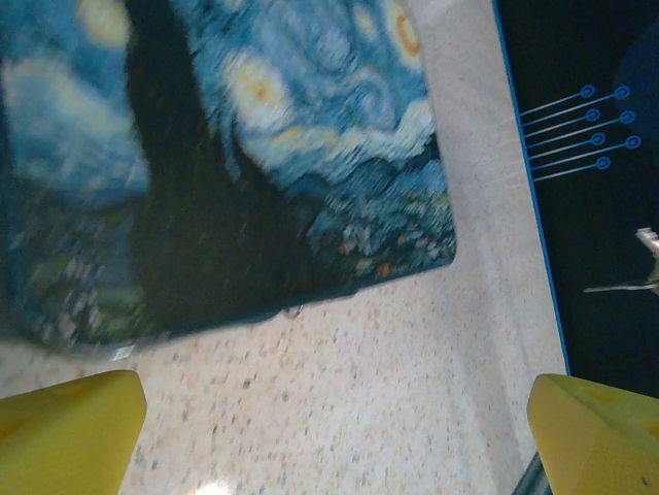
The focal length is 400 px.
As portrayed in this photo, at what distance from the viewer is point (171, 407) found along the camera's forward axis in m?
0.153

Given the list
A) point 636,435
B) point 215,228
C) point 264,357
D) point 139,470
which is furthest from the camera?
point 264,357

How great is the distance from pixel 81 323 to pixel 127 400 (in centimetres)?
2.7

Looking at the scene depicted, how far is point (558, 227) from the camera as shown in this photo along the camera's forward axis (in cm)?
63.0

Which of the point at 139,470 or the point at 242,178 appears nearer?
the point at 242,178

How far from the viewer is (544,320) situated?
0.534 metres

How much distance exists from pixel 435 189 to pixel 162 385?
0.141m

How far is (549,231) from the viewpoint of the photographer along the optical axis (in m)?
0.639

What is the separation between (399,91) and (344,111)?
4.5 centimetres

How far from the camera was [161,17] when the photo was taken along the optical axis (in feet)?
0.302

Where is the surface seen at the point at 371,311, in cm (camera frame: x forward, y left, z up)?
(25.7, -2.7, -4.1)

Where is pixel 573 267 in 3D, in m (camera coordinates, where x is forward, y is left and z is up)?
(0.620, -0.380, -0.032)

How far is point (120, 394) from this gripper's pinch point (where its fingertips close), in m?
0.047

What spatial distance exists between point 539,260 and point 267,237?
55.7cm

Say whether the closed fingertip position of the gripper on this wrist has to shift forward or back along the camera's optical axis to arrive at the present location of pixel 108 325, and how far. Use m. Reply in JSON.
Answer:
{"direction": "back", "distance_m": 0.020}

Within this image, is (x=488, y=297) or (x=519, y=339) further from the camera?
(x=519, y=339)

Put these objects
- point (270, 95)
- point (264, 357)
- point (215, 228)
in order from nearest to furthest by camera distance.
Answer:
point (215, 228) < point (270, 95) < point (264, 357)

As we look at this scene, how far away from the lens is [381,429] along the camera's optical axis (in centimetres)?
24.4

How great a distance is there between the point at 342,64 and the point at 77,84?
0.093 metres

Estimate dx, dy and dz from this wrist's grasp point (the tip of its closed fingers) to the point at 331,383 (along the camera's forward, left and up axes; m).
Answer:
(0.126, 0.000, -0.040)

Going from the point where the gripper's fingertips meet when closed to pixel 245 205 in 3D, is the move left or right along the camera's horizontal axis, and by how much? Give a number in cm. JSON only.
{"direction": "left", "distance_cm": 2.3}

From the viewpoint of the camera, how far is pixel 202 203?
0.303ft

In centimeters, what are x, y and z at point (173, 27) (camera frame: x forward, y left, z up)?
(9.4, 3.7, 5.2)

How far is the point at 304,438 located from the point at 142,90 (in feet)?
0.569

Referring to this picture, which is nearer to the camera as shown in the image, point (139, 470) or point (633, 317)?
point (139, 470)

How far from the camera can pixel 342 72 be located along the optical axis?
0.143 m

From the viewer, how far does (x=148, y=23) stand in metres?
0.090
